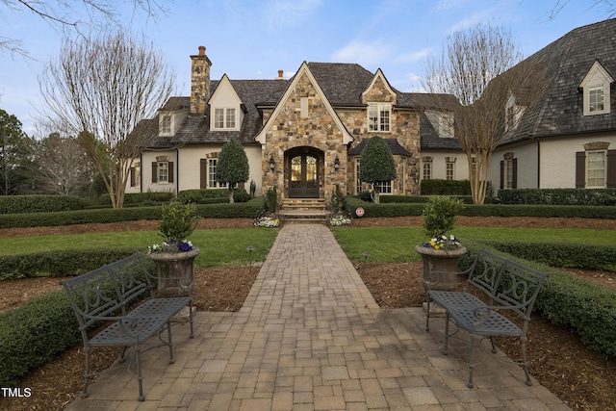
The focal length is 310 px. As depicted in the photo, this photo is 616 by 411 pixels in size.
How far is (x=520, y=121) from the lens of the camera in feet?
60.8

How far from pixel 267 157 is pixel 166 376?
16259 millimetres

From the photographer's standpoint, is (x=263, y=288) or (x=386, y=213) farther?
(x=386, y=213)

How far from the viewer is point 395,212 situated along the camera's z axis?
14.8 meters

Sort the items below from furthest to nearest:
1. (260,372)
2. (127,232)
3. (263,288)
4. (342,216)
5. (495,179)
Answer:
(495,179) → (342,216) → (127,232) → (263,288) → (260,372)

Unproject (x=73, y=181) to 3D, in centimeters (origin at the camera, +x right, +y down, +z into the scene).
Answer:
(-2347, -241, 3078)

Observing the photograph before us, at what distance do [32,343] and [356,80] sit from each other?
23438 mm

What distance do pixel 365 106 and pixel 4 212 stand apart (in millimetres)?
20888

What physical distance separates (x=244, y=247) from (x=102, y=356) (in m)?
5.80

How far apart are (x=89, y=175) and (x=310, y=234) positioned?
34121 millimetres

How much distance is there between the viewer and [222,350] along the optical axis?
3777 mm

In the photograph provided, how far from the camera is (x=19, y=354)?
10.0 feet

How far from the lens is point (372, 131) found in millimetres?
21266

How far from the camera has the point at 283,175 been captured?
748 inches

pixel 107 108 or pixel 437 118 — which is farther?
pixel 437 118

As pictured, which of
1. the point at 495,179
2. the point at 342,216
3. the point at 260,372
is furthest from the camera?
the point at 495,179

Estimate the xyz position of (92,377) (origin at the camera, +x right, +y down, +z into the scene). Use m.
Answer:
(-2.32, 1.86, 3.32)

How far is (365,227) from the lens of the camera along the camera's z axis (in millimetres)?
13297

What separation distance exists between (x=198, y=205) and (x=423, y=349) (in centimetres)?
1342

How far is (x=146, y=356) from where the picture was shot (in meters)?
3.71

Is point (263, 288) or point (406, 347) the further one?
point (263, 288)

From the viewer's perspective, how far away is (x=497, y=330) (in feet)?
10.3

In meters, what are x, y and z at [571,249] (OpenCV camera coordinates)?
(6.11, 1.03, 7.13)
